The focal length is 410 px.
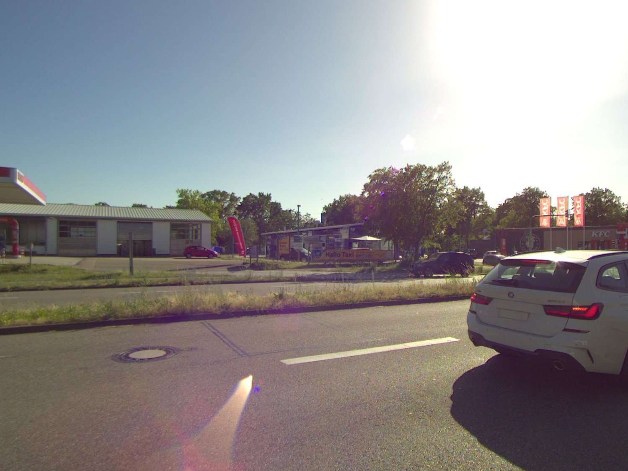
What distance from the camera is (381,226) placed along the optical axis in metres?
33.0

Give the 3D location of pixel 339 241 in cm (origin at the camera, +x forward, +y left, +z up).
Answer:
(4458, -288, -65)

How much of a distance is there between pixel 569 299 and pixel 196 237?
55781 millimetres

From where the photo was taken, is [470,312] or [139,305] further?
[139,305]

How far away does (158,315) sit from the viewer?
8040mm

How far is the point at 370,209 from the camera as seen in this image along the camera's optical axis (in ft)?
110

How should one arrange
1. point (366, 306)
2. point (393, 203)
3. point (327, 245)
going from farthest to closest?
1. point (327, 245)
2. point (393, 203)
3. point (366, 306)

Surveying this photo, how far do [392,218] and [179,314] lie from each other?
2639 cm

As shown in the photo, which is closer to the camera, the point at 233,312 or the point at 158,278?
the point at 233,312

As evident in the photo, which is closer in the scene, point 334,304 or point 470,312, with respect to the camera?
point 470,312

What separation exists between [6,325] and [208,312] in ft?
10.4

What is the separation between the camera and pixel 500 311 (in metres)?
4.60

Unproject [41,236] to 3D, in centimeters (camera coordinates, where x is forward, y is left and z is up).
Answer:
(4905, 3056, -15)

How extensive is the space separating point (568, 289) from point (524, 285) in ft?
1.50

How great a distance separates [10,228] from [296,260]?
84.3ft

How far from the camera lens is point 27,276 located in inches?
834

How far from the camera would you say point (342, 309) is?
929 centimetres

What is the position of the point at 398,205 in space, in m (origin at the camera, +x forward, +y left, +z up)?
(30.89, -6.42, 2.15)

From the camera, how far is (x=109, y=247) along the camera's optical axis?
171 feet

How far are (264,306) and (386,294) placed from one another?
3.38 metres

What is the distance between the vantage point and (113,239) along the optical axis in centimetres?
5219

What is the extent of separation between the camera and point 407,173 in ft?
107

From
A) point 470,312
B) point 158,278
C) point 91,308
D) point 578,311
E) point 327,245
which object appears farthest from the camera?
point 327,245
